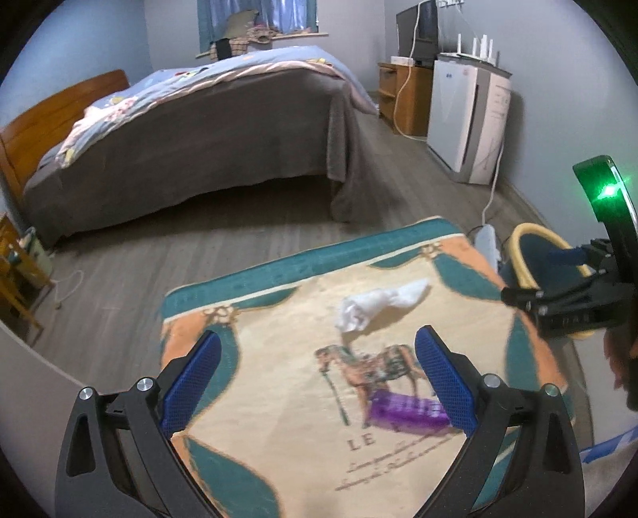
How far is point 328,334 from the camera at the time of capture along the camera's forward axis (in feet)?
0.954

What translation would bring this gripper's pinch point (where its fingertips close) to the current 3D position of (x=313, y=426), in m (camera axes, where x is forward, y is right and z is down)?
(0.085, -0.006, 0.137)

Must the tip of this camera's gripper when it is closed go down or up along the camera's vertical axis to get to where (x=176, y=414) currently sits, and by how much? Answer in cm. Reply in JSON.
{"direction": "down", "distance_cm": 1.7}

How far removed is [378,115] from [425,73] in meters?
0.674

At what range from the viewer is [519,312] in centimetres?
26.5

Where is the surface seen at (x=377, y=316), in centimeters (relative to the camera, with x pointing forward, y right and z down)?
(30.1, 7.4, 6.8)

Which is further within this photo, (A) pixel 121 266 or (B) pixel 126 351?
(A) pixel 121 266

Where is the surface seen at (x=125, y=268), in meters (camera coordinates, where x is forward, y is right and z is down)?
(0.710, -0.730, 0.019)

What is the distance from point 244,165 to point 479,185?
1.042 metres

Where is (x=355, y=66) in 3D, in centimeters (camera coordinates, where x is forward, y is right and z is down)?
(227.5, 44.7, -241.0)

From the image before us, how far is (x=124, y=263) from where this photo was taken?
730 millimetres

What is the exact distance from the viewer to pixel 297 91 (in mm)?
553

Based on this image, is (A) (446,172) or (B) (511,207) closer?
(B) (511,207)

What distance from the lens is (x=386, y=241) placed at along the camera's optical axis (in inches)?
14.61

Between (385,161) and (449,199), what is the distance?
394 millimetres

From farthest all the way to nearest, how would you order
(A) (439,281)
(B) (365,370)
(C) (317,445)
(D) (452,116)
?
(D) (452,116)
(A) (439,281)
(B) (365,370)
(C) (317,445)

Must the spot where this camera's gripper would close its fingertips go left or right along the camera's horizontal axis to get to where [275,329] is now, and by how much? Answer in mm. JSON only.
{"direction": "left", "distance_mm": 55}

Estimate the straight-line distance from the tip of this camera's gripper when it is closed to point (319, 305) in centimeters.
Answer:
18.7

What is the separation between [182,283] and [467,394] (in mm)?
751

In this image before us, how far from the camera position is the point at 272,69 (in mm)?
523

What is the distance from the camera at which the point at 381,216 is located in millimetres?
807

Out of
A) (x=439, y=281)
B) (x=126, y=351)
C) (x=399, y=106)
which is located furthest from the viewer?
(x=399, y=106)

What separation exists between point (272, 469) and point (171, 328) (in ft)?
0.740

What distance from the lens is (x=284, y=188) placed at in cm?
96.2

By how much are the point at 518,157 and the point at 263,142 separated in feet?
3.509

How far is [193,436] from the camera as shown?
198 mm
